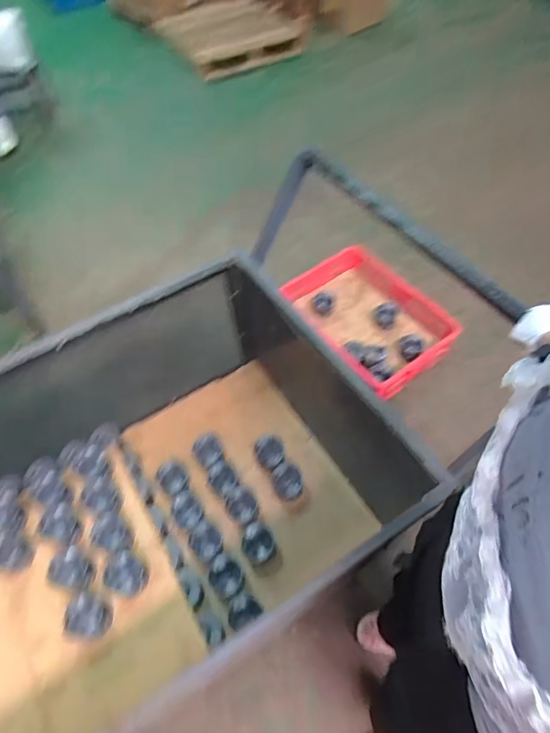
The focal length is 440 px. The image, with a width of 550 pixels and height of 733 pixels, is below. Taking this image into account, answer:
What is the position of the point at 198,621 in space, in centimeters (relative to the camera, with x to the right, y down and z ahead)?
(-17.8, 59.0, 102.4)

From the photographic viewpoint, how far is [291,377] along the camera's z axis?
1433 millimetres

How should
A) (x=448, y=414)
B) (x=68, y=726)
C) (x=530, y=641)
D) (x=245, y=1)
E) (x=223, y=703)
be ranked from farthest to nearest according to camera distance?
(x=245, y=1) > (x=448, y=414) > (x=223, y=703) > (x=68, y=726) > (x=530, y=641)

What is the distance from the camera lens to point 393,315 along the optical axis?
1748mm

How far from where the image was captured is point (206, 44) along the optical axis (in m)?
2.35

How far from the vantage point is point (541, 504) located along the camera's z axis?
25.4 centimetres

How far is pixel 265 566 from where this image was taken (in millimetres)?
1106

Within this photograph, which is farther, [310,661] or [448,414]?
[448,414]

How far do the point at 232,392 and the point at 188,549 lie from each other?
49.6 cm

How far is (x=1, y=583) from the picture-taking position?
1.05 metres

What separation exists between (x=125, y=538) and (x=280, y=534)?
0.39 meters

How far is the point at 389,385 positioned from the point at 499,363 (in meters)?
0.43

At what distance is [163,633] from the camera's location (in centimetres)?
98.8

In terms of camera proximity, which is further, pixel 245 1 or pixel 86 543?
pixel 245 1

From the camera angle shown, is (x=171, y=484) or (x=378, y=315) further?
(x=378, y=315)

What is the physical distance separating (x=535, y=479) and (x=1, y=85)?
8.981 feet

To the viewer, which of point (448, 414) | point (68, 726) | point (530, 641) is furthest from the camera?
point (448, 414)

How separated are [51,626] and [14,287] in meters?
1.38

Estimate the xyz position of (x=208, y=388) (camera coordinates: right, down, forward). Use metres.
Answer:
(-0.217, 0.072, 1.438)

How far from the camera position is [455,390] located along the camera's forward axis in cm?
155.9

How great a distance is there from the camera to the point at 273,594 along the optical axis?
1.07 m

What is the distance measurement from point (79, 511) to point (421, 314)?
136.5cm

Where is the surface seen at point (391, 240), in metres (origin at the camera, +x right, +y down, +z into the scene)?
(0.480, -0.515, 1.810)
